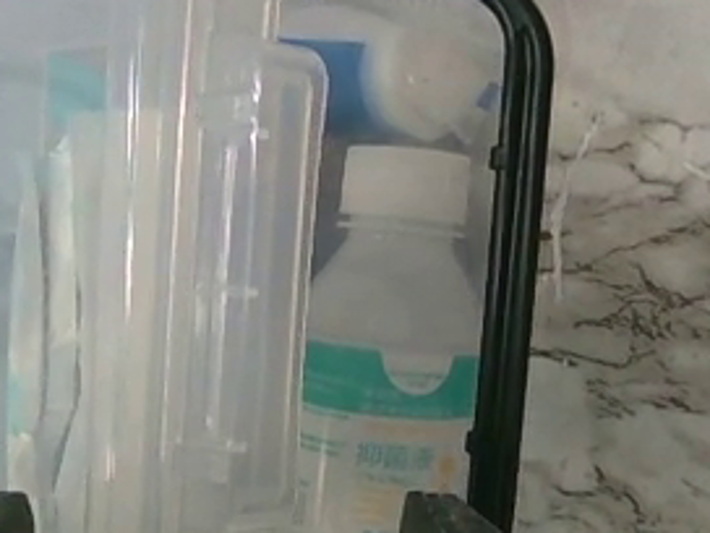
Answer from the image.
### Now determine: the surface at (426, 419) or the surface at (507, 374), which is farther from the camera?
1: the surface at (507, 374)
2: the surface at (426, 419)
2

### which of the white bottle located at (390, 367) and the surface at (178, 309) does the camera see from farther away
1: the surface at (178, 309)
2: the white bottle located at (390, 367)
2

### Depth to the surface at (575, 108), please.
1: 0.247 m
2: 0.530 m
1

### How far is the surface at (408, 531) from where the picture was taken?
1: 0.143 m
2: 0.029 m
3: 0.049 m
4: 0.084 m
1

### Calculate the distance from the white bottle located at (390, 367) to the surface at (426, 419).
0.014 m

